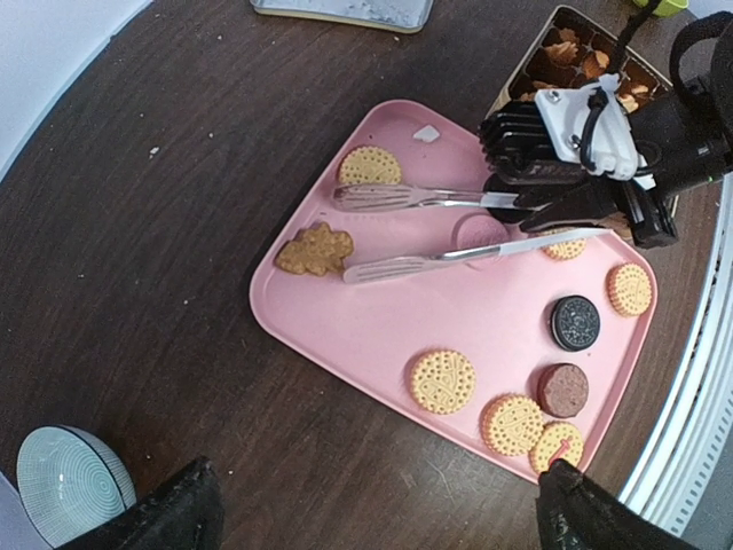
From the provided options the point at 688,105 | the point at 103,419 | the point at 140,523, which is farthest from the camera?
the point at 103,419

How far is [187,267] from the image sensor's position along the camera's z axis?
277mm

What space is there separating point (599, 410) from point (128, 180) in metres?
0.46

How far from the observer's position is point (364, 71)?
316 mm

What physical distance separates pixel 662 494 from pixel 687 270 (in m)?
0.23

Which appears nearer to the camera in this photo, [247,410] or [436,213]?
[247,410]

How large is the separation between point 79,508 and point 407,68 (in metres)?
0.48

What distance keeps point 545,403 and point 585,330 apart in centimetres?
6.8

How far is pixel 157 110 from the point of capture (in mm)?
296

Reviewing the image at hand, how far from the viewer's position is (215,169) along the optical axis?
291 mm

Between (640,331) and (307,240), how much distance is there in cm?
29.6

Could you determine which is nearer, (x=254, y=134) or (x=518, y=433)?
(x=518, y=433)

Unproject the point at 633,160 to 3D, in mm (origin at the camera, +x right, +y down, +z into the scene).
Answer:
(124, -61, 151)

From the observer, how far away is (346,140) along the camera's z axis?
30.3 cm

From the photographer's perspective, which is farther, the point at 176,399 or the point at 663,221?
the point at 176,399

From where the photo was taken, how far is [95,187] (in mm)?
280

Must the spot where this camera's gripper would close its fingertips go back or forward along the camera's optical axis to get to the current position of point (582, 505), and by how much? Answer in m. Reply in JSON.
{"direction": "back", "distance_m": 0.024}

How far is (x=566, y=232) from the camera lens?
0.908 feet

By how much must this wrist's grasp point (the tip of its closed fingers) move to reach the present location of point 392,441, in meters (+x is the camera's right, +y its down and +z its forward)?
(0.010, 0.061, 0.177)

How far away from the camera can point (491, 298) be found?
28.9cm

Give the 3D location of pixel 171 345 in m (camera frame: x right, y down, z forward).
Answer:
(-0.159, 0.045, 0.267)

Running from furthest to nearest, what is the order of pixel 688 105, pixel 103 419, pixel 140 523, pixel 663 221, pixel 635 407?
pixel 635 407 → pixel 103 419 → pixel 663 221 → pixel 688 105 → pixel 140 523

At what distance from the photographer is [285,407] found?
0.27 metres

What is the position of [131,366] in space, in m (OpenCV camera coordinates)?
(-0.196, 0.063, 0.261)

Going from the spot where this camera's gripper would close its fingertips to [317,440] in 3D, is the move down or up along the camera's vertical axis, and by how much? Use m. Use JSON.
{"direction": "down", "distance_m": 0.059}

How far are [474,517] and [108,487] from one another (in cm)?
29.7

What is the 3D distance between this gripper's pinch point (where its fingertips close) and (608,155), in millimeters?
164
